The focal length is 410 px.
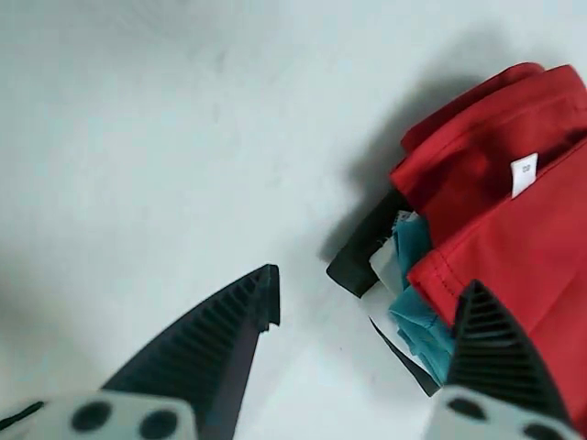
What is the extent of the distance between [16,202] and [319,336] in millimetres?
189

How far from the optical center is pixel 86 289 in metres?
0.24

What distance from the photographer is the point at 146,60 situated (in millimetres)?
222

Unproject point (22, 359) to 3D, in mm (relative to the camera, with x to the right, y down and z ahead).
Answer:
(-159, 79, 235)

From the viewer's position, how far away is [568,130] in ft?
0.70

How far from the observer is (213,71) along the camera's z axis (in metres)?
0.23

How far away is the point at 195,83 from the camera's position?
228 mm

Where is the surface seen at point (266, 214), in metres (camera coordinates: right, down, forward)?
(-0.021, -0.004, 0.246)

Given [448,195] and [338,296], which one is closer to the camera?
[448,195]

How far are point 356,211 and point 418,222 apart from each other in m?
0.04

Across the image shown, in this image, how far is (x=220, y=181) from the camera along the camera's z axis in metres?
0.24

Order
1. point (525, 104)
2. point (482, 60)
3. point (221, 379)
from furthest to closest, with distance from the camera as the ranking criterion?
point (482, 60) > point (525, 104) > point (221, 379)

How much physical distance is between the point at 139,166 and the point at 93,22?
76 millimetres

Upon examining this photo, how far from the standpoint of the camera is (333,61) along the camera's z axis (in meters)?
0.24

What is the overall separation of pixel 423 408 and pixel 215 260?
0.18 meters

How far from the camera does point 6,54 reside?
0.21 m

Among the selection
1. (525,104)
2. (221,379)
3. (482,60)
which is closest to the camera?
(221,379)

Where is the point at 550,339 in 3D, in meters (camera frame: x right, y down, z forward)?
(0.119, 0.057, 0.199)

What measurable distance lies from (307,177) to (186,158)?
7.0 centimetres

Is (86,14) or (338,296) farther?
(338,296)

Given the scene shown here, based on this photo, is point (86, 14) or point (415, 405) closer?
point (86, 14)

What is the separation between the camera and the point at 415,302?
20.5cm

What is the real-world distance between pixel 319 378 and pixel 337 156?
14.3 centimetres
